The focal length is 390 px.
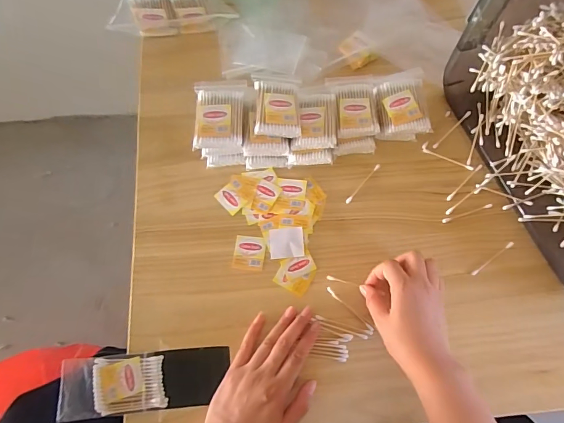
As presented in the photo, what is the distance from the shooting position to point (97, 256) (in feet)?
3.58

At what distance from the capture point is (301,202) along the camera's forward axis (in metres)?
0.52

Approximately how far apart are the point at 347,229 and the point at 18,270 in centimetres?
95.1

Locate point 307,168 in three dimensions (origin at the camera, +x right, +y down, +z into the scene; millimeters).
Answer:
(36, -59, 534)

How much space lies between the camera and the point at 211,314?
48.7 centimetres

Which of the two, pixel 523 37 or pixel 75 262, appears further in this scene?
pixel 75 262

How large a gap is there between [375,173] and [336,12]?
25.4cm

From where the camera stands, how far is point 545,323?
0.47m

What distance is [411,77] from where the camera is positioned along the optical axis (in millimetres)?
513

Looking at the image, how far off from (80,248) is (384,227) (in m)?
0.91

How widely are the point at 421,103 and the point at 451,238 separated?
0.591 ft

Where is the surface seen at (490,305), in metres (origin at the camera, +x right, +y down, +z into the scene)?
(0.261, 0.117, 0.473)

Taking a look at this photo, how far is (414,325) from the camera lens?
39.4 centimetres

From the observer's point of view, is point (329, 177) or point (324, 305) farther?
point (329, 177)

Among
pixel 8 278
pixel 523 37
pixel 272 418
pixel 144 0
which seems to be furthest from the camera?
pixel 8 278

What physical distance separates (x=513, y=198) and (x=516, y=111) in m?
0.11

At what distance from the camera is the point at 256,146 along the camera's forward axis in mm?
501

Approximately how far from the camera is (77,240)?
110.7 cm

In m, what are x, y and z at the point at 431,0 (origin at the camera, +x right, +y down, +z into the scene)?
(0.247, -0.348, 0.634)

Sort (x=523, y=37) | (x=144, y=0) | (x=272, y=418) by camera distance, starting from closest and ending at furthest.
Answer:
(x=272, y=418) < (x=523, y=37) < (x=144, y=0)

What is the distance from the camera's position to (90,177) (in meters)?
1.14

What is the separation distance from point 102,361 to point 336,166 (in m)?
0.38
